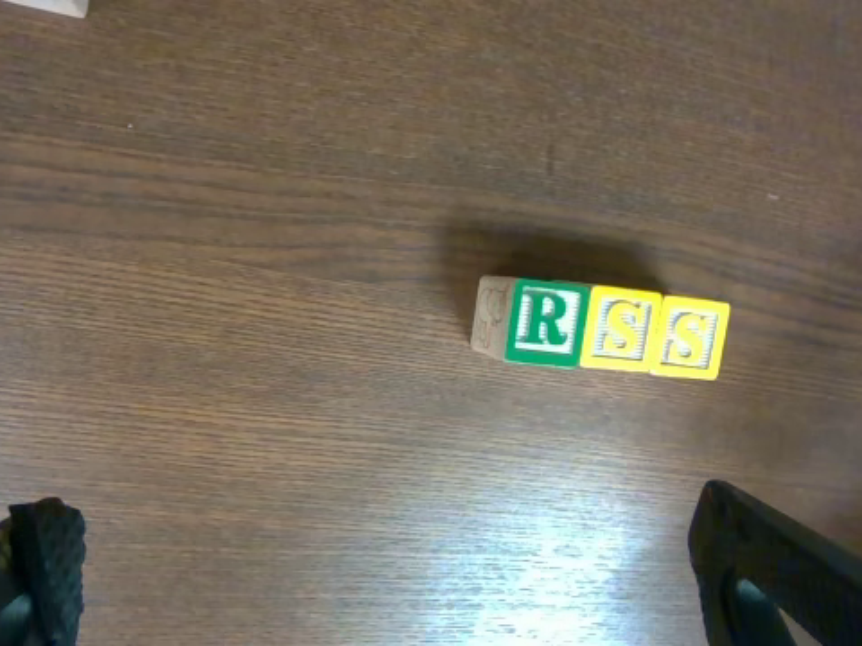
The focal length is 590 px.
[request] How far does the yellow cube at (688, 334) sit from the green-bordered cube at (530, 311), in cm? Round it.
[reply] Somewhere around 7 centimeters.
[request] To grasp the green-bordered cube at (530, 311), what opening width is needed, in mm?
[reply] 39 millimeters, roughly.
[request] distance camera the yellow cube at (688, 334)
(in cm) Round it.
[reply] Depth: 22 centimeters.
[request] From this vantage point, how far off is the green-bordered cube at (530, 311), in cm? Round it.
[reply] The green-bordered cube at (530, 311) sits about 20 centimeters away.
